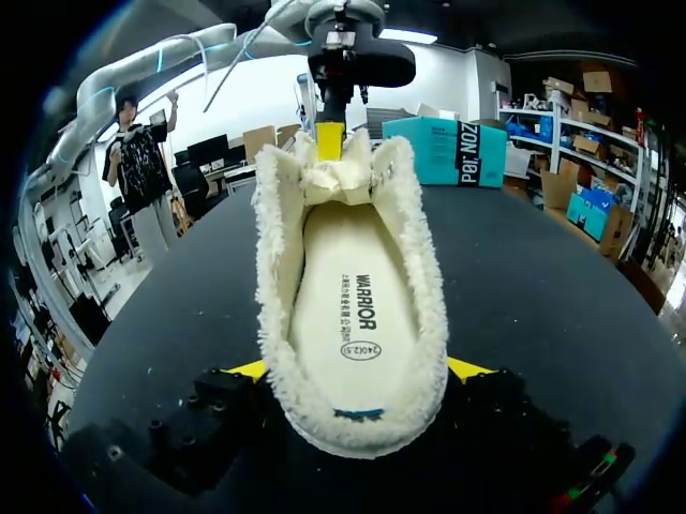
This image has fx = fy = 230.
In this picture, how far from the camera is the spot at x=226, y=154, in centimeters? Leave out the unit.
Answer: 247.0
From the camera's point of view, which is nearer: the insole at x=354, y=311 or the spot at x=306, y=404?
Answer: spot at x=306, y=404
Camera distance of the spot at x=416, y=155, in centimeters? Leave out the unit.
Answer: 40.8
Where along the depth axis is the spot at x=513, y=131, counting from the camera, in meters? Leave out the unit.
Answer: 2.095
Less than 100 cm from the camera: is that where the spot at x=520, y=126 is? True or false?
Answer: false
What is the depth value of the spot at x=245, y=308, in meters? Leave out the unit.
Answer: 0.156
